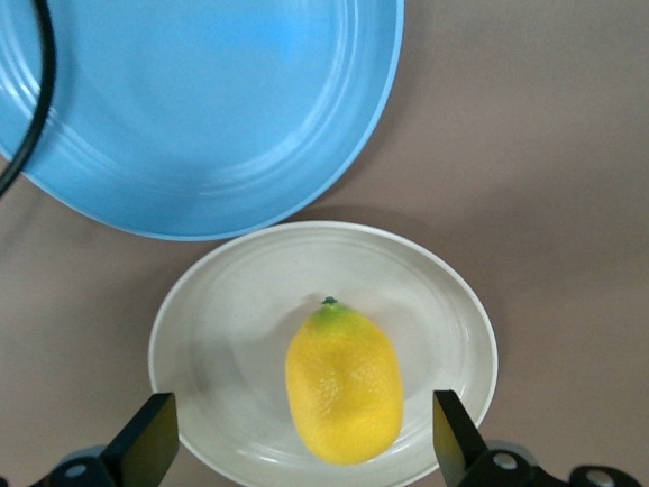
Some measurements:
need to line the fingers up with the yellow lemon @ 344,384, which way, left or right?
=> My answer: right.
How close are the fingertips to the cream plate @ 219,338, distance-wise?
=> About 0.105 metres.
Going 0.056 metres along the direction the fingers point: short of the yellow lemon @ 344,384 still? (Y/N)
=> N
